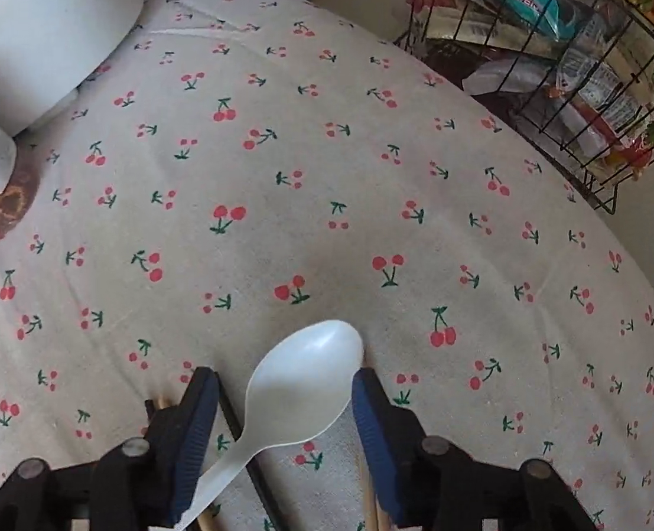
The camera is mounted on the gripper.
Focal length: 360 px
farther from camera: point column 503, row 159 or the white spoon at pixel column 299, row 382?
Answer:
point column 503, row 159
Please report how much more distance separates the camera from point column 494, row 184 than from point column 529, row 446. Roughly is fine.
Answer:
about 4cm
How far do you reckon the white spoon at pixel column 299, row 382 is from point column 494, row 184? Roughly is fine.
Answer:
about 14cm
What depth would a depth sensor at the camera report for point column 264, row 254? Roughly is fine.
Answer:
about 15cm
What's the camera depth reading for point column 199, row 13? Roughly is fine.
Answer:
about 20cm
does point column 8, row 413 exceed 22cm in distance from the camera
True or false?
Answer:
false
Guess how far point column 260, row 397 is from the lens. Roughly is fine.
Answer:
about 13cm
